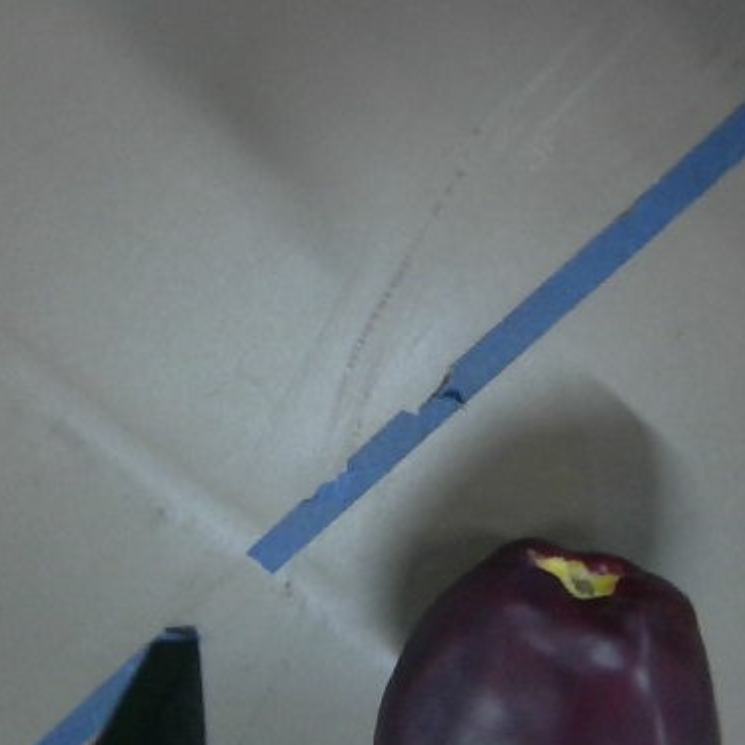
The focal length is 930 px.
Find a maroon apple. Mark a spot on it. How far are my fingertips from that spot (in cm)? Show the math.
Where the fingertips would meet: pixel (477, 654), depth ≈ 16.0 cm
Maroon apple: pixel (544, 682), depth ≈ 19.6 cm
Forward = object depth - fingertip depth = 19.6 - 16.0 = 3.6 cm
Right of the fingertips ≈ 1.7 cm
Down from the fingertips ≈ 1.9 cm
Total distance = √(forward² + right² + down²) = √(3.6² + 1.7² + 1.9²) = 4.4 cm
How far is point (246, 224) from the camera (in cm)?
20.8
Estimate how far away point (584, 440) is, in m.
0.234
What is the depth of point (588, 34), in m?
0.196
